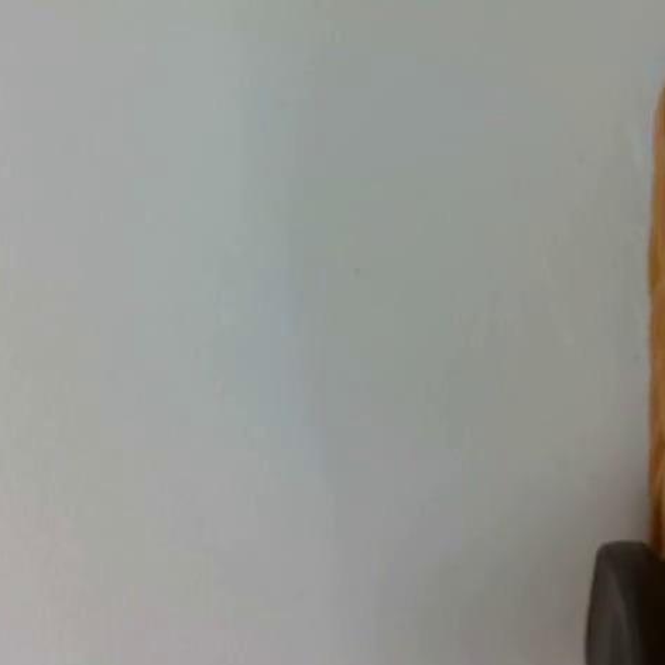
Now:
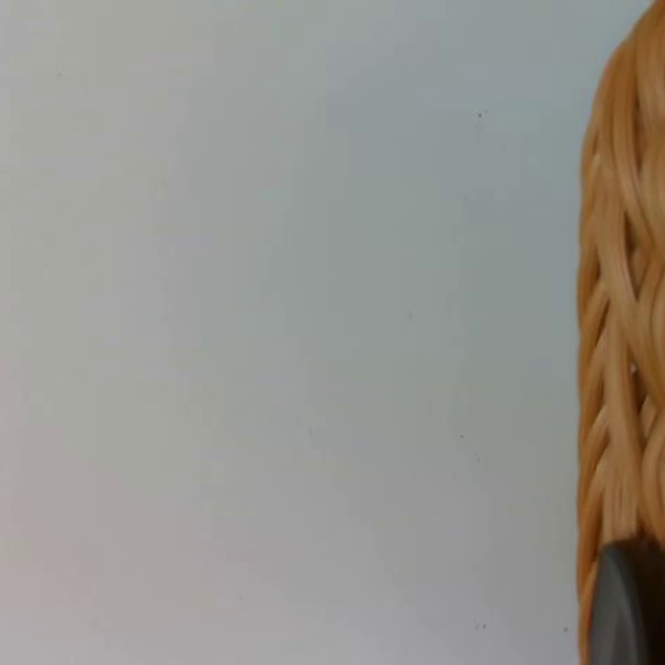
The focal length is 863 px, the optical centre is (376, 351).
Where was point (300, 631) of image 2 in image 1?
[430, 634]
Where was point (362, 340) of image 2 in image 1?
[418, 49]
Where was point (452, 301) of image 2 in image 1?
out of view
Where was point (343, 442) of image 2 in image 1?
[429, 266]
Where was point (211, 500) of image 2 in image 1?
[195, 443]
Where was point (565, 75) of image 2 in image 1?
out of view
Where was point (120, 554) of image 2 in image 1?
[50, 583]
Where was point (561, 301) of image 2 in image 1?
out of view
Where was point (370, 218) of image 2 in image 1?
out of view
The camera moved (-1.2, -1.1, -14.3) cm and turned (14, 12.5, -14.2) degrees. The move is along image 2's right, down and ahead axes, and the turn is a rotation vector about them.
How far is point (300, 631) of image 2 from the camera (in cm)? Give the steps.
Same point in image 1: (430, 634)
Lens distortion: small
Without the rotation = (430, 634) rotated by (-14, -12.5, 14.2) degrees = (125, 881)
Disparity in y = 881 - 631 = 250 px
Pixels from centre = 881 - 351 = 530 px
Depth = (focal length · move down - pixels from centre · move ahead) / disparity = (863 · (-1.1) - 530 · (-14.3)) / 250 = (-949.3 - (-7579)) / 250 = 6629.7 / 250 = 26.5 cm
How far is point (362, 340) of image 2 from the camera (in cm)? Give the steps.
Same point in image 1: (418, 49)
Lens distortion: small
Without the rotation = (418, 49) rotated by (-14, -12.5, 14.2) degrees = (277, 264)
Disparity in x = 277 - 362 = -85 px
Pixels from centre = 277 - 376 = -99 px
Depth = (focal length · move right - pixels from centre · move ahead) / disparity = (863 · (-1.2) - (-99) · (-14.3)) / (-85) = (-1035.6 - 1415.7) / (-85) = -2451.3 / (-85) = 28.8 cm
